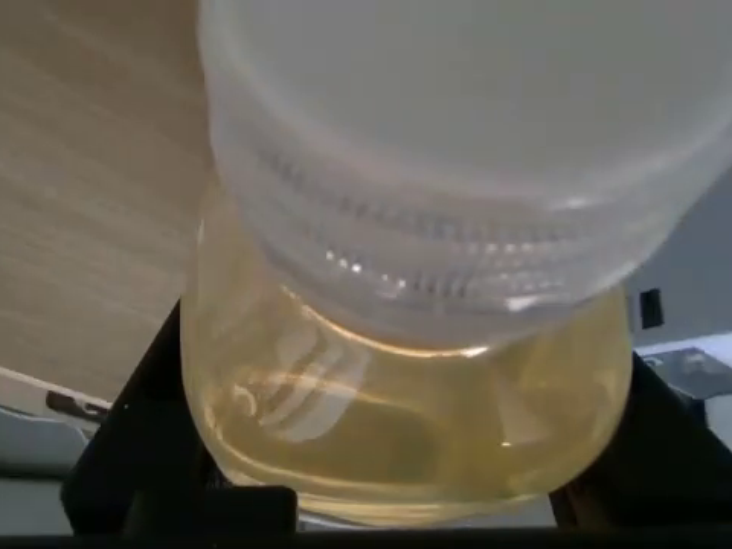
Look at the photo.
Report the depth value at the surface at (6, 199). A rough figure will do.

Approximately 32 cm.

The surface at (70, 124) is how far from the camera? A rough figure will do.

That's 36 cm.

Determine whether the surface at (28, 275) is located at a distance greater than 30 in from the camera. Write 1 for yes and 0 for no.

0

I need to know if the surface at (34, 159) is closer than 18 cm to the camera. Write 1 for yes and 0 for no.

0

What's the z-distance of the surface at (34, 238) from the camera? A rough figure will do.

The camera is 33 cm from the surface at (34, 238).

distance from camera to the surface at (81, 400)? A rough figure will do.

Somewhere near 33 cm.

